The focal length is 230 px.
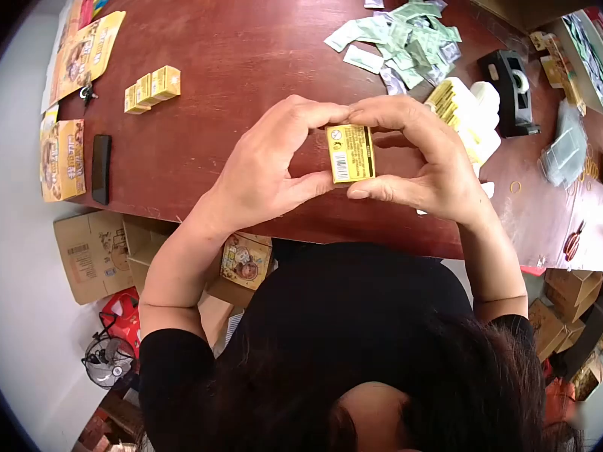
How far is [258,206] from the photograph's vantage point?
0.627 feet

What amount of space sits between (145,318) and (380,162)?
1.329 ft

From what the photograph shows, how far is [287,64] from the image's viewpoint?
29.0 centimetres

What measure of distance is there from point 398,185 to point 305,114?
9.1cm

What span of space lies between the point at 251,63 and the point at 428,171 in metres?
0.315

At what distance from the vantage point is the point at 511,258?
200 millimetres

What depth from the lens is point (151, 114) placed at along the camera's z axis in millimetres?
339

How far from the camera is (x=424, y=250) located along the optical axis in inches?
12.19

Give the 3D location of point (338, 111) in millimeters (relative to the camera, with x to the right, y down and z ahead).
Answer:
(27, -85, 156)

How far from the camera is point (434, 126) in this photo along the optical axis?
13.7cm

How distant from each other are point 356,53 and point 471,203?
0.274 meters

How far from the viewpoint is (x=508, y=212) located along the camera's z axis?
0.992 ft

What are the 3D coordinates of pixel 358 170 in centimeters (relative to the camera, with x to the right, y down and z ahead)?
(4.6, -4.5, 17.9)

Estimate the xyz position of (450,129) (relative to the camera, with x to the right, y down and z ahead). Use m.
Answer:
(0.118, -0.077, 0.145)

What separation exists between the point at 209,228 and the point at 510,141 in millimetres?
476

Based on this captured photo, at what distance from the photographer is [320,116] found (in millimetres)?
152

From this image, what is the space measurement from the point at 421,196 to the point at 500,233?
0.414ft

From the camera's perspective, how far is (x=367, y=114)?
0.150 metres
